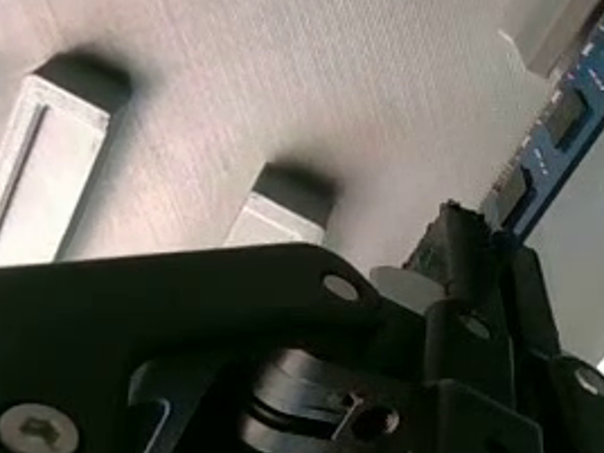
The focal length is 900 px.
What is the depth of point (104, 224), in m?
0.20
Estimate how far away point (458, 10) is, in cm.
17.2
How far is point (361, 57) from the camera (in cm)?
17.7
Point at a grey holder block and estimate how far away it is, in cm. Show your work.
Position in the image: (68, 104)
Edges: (1, 151), (87, 188)
Size in pixels = sqrt((87 - 1)**2 + (188 - 151)**2) = 94 px
Physical size ~ 1.8 cm
Distance from the camera = focal length * physical size / size in pixels = 900 * 1.8 / 94 = 17.2 cm
